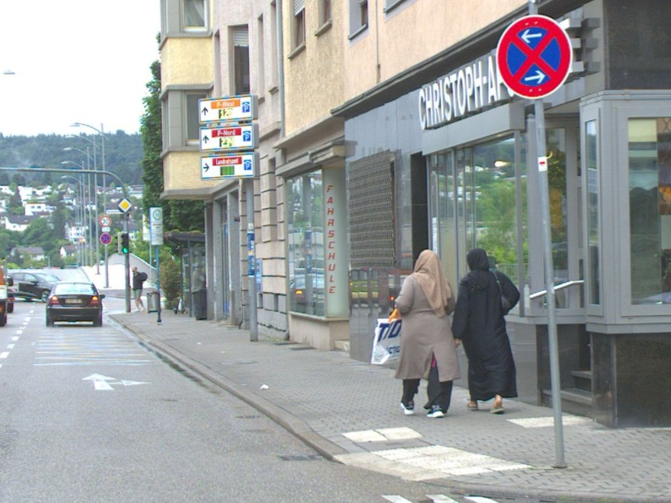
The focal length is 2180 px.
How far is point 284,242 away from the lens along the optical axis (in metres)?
46.7

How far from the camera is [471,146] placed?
23847 mm

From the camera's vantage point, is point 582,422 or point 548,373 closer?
point 582,422

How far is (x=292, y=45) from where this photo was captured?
44.9 metres

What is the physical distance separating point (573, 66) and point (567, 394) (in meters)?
5.89

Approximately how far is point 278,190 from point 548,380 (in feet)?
92.2

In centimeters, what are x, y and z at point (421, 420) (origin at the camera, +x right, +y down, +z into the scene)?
(78, 153, 1974)

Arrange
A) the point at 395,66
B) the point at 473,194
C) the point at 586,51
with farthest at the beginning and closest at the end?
1. the point at 395,66
2. the point at 473,194
3. the point at 586,51

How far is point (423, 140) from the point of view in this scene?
28.3 m

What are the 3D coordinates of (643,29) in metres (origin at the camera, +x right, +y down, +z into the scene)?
(2.54, -1.82, 17.99)

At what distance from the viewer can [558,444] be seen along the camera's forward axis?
17.0 metres

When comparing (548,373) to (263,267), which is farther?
(263,267)

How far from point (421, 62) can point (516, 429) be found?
34.3ft

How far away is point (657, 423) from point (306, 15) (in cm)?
2495

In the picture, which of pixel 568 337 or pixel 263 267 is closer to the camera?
pixel 568 337

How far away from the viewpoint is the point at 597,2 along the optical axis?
18957mm

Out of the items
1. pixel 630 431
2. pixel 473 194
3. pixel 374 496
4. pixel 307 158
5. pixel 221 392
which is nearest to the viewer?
pixel 374 496

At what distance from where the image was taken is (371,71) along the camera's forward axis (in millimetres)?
32687

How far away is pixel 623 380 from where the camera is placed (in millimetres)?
20235

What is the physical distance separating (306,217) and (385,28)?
1119 centimetres

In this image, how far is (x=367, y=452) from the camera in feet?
56.5

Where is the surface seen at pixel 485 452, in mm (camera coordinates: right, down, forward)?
(1149, 1536, 16692)

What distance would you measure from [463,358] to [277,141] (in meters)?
23.1
